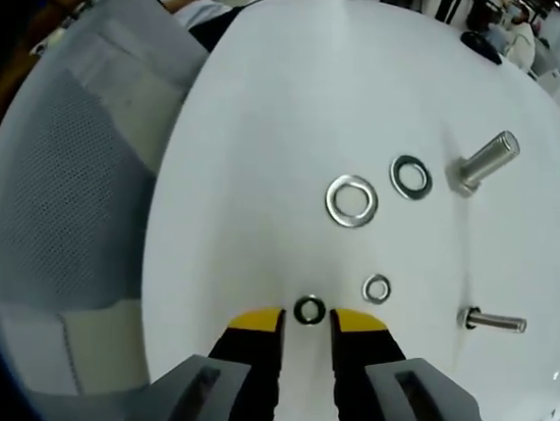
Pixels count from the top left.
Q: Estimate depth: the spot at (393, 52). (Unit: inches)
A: 6.9 in
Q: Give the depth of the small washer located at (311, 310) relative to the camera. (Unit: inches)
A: 4.6 in
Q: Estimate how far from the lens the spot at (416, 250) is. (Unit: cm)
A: 11.9 cm
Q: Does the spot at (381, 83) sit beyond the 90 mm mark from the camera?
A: yes
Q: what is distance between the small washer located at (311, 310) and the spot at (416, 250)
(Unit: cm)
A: 7.9 cm
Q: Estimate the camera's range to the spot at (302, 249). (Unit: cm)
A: 12.8 cm
